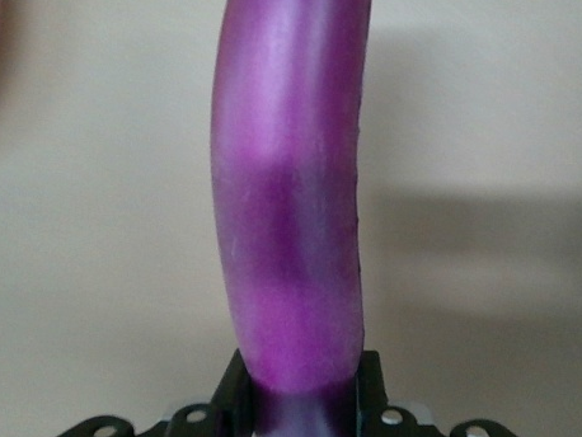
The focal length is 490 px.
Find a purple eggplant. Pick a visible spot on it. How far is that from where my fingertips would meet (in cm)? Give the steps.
Where the fingertips would meet: at (306, 377), depth ≈ 16.4 cm
Purple eggplant: at (289, 74), depth ≈ 10.5 cm
Ahead = object depth - fingertip depth = 10.5 - 16.4 = -5.9 cm
Right of the fingertips ≈ 0.0 cm
Down from the fingertips ≈ -8.7 cm
Total distance = √(ahead² + right² + down²) = √((-5.9)² + 0.0² + (-8.7)²) = 10.5 cm
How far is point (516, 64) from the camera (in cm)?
23.2
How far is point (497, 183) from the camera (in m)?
0.240
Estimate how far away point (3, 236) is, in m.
0.285
